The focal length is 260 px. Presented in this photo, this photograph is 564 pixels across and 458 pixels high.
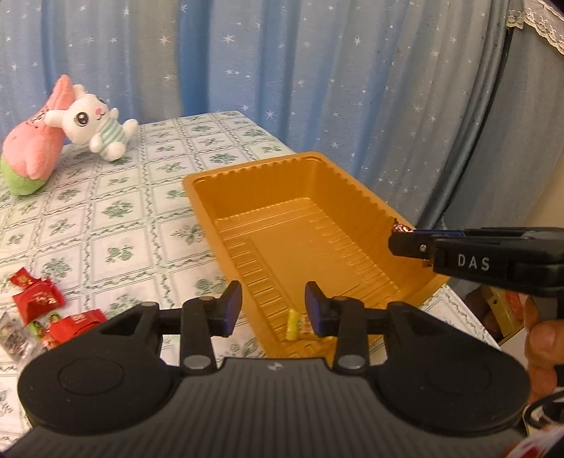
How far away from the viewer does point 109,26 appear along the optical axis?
459 millimetres

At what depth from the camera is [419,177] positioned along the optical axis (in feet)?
3.449

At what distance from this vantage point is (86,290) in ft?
0.784

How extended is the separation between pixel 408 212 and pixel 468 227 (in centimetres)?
32.2

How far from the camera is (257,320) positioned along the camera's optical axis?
7.15 inches

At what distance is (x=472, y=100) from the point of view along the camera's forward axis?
2.498ft

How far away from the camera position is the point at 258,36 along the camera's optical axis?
59.6cm

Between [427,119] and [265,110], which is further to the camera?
[427,119]

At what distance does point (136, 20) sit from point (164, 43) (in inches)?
4.87

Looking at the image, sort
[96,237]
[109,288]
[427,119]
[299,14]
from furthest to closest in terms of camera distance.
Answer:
[427,119]
[299,14]
[96,237]
[109,288]

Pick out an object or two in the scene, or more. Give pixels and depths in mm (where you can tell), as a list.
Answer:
- white rabbit plush [95, 130]: 388 mm
- yellow candy [294, 324]: 233 mm
- orange plastic tray [310, 183]: 395 mm
- pink plush [32, 155]

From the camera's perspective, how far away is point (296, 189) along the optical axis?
0.394 metres

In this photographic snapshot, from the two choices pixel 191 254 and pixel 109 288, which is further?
pixel 191 254

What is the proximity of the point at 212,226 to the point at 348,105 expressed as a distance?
0.707m

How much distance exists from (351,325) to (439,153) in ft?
3.760

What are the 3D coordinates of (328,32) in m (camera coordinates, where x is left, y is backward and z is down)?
(-0.159, -0.619, -0.564)

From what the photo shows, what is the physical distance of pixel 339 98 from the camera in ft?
2.492

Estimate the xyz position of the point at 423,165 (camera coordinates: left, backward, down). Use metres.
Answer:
(-0.654, -1.013, -0.254)
